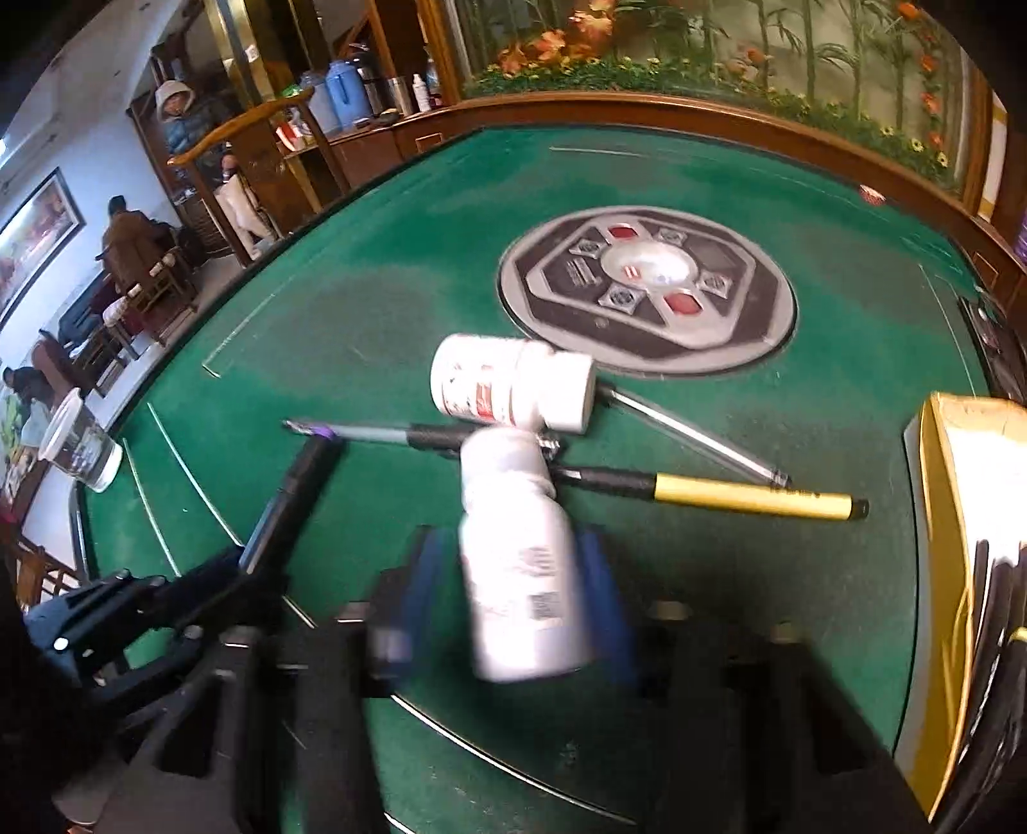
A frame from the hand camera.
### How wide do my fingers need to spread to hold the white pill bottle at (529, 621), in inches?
1.3 in.

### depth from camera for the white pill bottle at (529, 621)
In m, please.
0.093 m.

